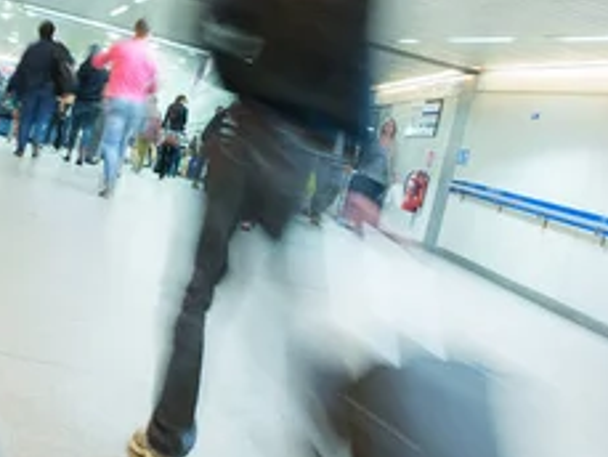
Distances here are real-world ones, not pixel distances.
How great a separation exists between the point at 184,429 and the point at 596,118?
35.2 feet

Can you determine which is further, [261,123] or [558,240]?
[558,240]

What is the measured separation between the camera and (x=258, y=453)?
3.04 m

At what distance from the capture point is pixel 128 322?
4223 mm

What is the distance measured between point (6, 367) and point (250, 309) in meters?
0.89

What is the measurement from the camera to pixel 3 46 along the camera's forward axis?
34.4m

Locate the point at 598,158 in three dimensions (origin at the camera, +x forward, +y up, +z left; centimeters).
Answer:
(1215, 89, -349)

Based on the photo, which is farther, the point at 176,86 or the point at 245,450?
the point at 176,86

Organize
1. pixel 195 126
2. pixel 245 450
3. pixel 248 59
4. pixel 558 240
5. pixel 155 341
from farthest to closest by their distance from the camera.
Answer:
pixel 195 126 > pixel 558 240 > pixel 155 341 > pixel 245 450 > pixel 248 59

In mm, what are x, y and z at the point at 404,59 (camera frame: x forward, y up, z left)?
(17041, 3044, -1739)

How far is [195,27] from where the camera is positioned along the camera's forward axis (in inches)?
104

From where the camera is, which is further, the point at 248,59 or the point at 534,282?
the point at 534,282

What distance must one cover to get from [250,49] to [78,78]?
1013 cm

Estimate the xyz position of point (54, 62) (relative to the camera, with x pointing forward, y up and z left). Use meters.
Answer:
(10.33, 1.94, 2.90)

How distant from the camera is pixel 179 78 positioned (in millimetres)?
25864

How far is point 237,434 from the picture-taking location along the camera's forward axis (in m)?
3.18

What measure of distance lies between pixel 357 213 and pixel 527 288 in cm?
1066

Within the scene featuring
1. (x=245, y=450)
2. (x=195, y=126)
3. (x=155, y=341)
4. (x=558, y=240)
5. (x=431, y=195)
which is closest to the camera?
(x=245, y=450)

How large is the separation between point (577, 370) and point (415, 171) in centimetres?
1018

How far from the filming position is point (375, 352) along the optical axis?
2.44 meters

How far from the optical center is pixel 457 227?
1552 cm

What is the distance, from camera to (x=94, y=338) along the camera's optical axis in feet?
12.5

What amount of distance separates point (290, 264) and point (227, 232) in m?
0.20
